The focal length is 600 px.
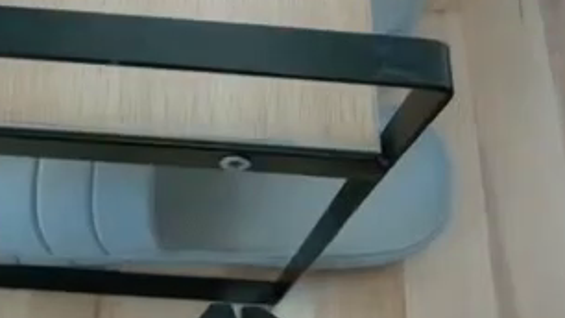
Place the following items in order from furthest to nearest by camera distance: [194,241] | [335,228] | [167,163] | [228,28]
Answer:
[194,241]
[335,228]
[167,163]
[228,28]

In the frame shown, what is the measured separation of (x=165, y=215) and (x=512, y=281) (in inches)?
6.61

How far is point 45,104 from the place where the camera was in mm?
137

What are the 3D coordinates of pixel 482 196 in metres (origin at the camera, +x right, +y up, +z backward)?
(0.096, -0.020, -0.311)

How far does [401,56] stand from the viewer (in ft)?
0.400

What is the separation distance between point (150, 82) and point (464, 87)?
0.233 m

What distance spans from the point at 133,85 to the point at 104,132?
14 millimetres

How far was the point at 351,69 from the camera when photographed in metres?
0.119

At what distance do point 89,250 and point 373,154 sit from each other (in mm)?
137

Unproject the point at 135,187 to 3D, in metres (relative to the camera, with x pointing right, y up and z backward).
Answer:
(-0.057, -0.011, -0.228)

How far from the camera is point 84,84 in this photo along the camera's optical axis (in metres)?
0.141

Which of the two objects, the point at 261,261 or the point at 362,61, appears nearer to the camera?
the point at 362,61

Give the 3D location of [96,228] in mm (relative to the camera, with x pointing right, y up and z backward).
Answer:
(-73, -27, -227)

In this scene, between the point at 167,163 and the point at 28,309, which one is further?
the point at 28,309

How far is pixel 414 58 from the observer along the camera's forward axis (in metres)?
0.122

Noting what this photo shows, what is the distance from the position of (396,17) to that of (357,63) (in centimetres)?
21.7

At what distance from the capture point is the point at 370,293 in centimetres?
28.1

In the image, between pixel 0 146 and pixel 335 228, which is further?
pixel 335 228

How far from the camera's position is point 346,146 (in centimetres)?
14.9

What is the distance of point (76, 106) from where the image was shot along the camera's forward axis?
138 millimetres

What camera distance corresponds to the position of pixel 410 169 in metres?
0.299

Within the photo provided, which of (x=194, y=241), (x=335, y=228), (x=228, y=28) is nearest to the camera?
(x=228, y=28)

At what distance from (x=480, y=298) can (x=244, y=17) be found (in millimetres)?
194
